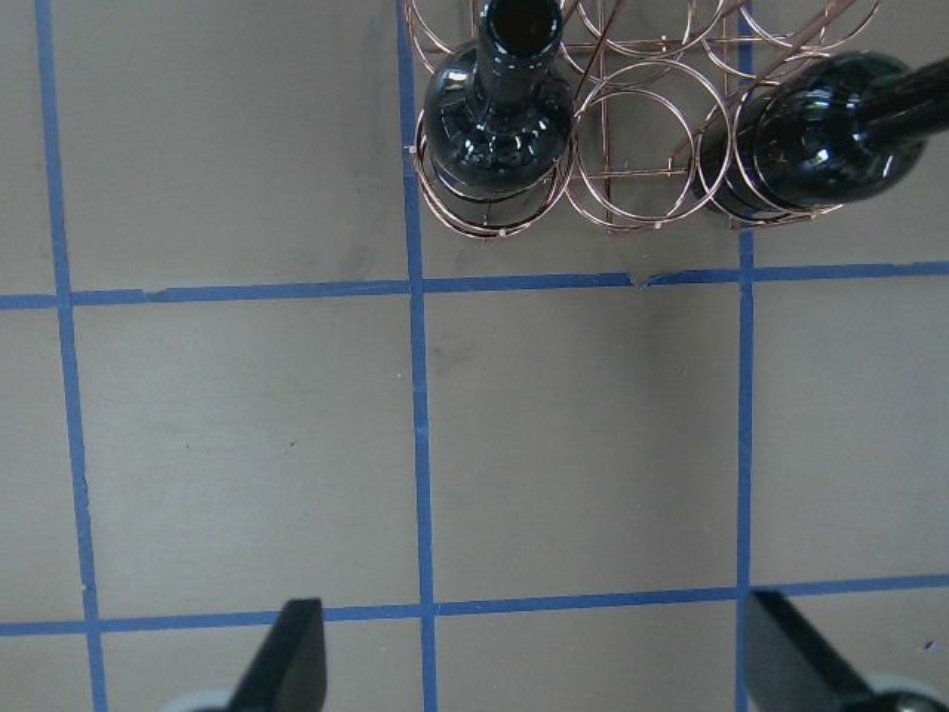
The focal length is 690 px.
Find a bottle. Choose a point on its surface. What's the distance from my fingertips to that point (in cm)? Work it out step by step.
Where the fingertips would meet: pixel (530, 609), depth ≈ 16.0 cm
Bottle: pixel (498, 110), depth ≈ 28.9 cm
Ahead = object depth - fingertip depth = 28.9 - 16.0 = 12.9 cm
Right of the fingertips ≈ -0.4 cm
Down from the fingertips ≈ -16.2 cm
Distance = √(ahead² + right² + down²) = √(12.9² + (-0.4)² + (-16.2)²) = 20.7 cm
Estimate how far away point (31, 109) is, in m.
0.462
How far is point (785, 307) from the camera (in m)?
0.497
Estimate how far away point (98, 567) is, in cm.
49.6
